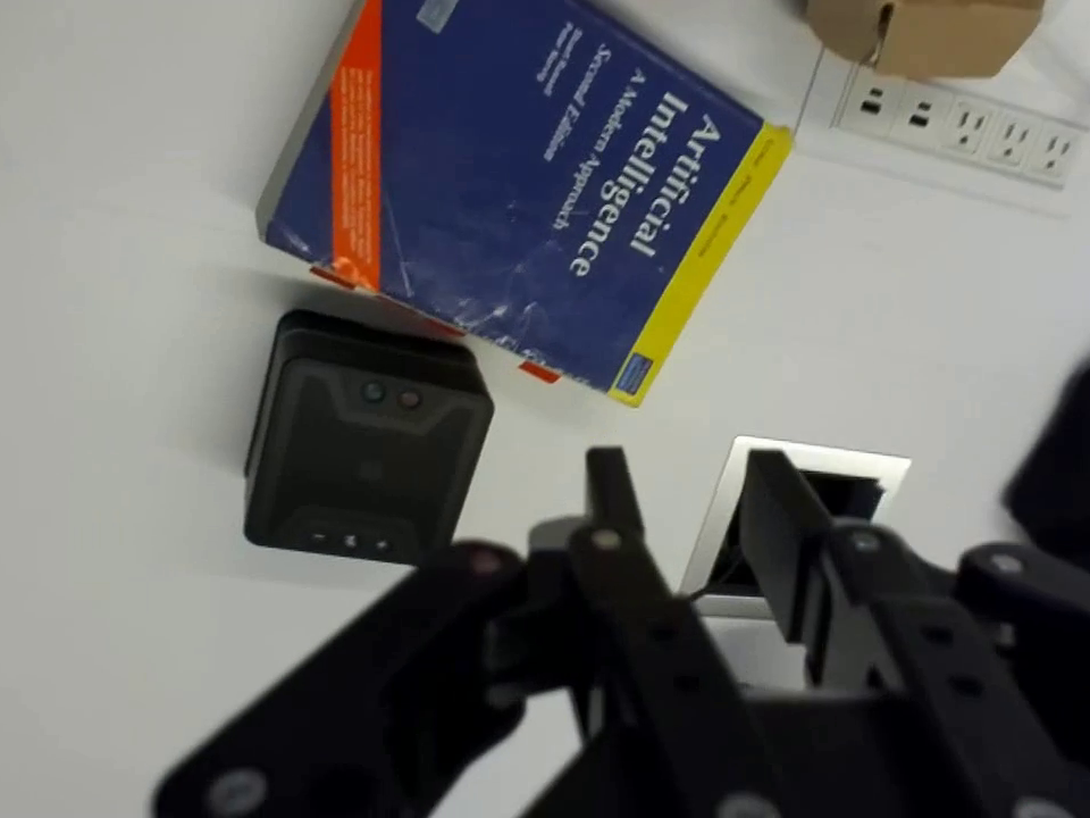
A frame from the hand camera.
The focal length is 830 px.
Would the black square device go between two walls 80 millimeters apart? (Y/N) N.
